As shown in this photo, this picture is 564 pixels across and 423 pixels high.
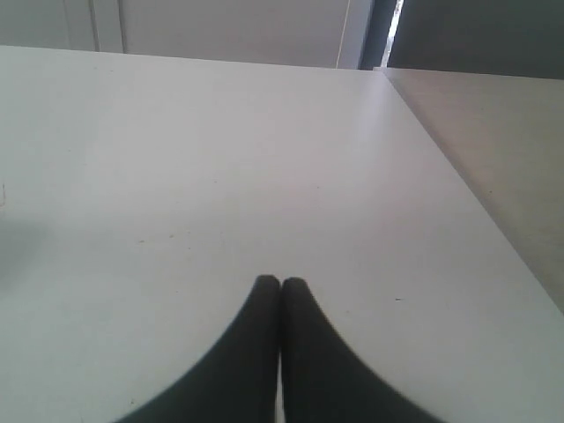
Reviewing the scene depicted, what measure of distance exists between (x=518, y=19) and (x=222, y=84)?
55.9 centimetres

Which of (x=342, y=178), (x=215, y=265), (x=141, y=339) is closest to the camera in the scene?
(x=141, y=339)

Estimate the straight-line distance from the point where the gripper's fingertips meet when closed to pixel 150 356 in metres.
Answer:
0.199

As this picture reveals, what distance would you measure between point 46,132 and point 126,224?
0.204 m

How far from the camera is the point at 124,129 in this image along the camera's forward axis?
518 millimetres

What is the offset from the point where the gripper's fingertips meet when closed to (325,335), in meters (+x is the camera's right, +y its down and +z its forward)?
(0.010, -0.003, -0.031)

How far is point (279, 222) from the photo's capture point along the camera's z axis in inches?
15.83

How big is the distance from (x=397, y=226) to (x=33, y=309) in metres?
0.305

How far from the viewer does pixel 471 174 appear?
0.510m

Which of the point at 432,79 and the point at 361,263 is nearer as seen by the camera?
the point at 361,263

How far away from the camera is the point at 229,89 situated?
25.07 inches

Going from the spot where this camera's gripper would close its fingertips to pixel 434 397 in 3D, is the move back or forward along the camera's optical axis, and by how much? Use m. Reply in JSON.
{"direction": "forward", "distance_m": 0.153}

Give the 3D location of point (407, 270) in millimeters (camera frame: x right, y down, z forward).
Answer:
(106, 64, 364)

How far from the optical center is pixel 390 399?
66 mm

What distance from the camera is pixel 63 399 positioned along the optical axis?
261 millimetres

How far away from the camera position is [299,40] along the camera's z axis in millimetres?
947

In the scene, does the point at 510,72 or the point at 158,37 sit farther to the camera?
the point at 158,37

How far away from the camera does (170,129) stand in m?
0.527

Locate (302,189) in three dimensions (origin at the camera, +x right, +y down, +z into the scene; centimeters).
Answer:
(2.3, -0.5, 44.9)

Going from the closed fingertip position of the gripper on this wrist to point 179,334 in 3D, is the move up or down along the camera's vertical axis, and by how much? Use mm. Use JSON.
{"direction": "down", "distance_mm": 64}

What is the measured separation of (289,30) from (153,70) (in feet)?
1.239

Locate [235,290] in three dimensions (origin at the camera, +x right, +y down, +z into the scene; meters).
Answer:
(-0.035, 0.074, 0.333)

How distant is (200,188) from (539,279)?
318mm

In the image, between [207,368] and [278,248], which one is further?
[278,248]

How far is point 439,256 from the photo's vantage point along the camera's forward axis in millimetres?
382

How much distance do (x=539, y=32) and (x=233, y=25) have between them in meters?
0.595

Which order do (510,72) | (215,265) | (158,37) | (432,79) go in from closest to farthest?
(215,265), (432,79), (510,72), (158,37)
